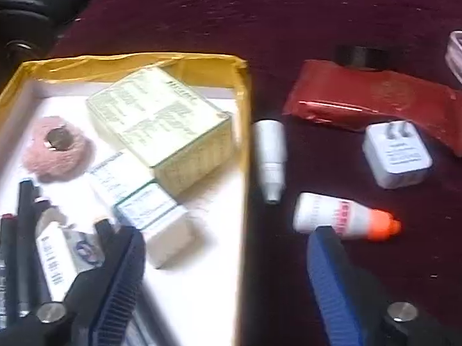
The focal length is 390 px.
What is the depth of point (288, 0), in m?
0.49
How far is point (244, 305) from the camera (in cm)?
22.7
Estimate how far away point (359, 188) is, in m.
0.28
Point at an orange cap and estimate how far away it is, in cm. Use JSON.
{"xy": [382, 224], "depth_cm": 24.3}
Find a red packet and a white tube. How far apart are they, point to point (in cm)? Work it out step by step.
Red packet: at (382, 102), depth ≈ 31.0 cm
White tube: at (270, 159), depth ≈ 28.4 cm
Difference in the image plane ≈ 10.8 cm
Depth difference = 31.0 − 28.4 = 2.6 cm
Distance = √(difference in the image plane² + depth difference²) = √(10.8² + 2.6²) = 11.1 cm
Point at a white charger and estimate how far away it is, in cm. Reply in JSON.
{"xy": [396, 154], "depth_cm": 27.2}
